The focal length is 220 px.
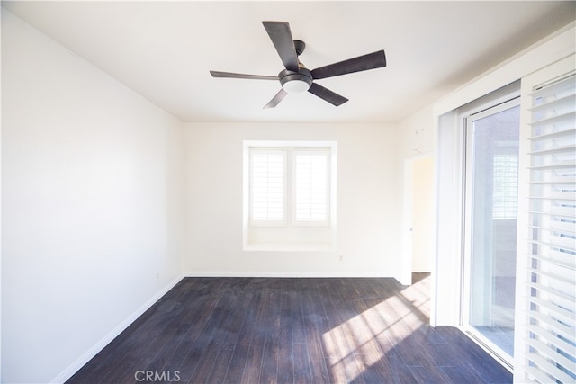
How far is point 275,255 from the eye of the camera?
3820 millimetres

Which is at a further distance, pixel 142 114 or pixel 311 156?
pixel 311 156

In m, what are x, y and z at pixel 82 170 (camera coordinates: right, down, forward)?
(-1.74, -0.18, 1.89)

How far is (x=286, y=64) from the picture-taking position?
1457 mm

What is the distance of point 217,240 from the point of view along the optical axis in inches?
150

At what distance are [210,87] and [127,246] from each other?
1937 millimetres

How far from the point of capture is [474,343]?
219 cm

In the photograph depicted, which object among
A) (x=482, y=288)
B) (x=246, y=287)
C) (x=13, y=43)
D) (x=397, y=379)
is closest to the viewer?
(x=13, y=43)

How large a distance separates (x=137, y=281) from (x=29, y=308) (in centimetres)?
112

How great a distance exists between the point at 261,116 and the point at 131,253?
243 cm

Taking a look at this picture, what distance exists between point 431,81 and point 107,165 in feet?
10.8

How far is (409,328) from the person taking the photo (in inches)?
95.7

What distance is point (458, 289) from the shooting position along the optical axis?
238cm

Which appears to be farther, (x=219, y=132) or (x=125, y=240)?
(x=219, y=132)

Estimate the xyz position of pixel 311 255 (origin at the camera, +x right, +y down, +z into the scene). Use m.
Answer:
(0.41, 1.09, 3.81)

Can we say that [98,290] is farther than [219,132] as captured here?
No

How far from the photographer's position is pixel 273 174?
13.8 feet

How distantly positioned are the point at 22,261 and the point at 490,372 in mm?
3595

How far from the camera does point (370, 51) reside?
174 cm

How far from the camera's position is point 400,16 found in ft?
4.54

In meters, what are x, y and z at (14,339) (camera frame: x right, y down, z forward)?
(-1.73, 0.93, 1.41)

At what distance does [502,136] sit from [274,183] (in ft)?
10.3

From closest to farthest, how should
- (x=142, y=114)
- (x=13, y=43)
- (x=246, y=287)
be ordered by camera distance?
(x=13, y=43)
(x=142, y=114)
(x=246, y=287)
